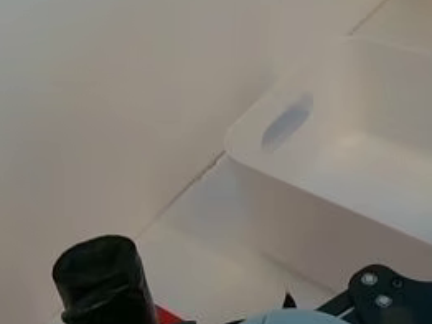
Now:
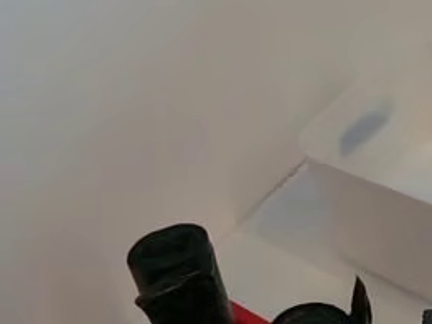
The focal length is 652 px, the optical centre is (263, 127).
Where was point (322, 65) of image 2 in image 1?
[242, 59]
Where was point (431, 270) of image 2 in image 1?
[347, 269]
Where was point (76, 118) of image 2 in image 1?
out of view
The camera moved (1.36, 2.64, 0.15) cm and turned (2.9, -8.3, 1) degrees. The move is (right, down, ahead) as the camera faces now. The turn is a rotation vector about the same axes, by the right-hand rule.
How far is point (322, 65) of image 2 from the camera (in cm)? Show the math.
Same point in image 1: (242, 59)
Lens distortion: small
With the camera's turn undone = (242, 59) rotated by (-2.9, 8.3, -1) degrees = (336, 92)
Parallax in y = 92 - 65 = 27 px
Pixels from centre = 92 - 127 = -35 px
Depth = (focal length * move down - pixels from centre * move ahead) / parallax = (652 * 2.64 - (-35) * 0.15) / 27 = (1721.28 - (-5.25)) / 27 = 1726.53 / 27 = 63.9 cm
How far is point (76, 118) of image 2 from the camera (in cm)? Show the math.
Same point in image 1: out of view, so can't triangulate
Depth: about 45.4 cm
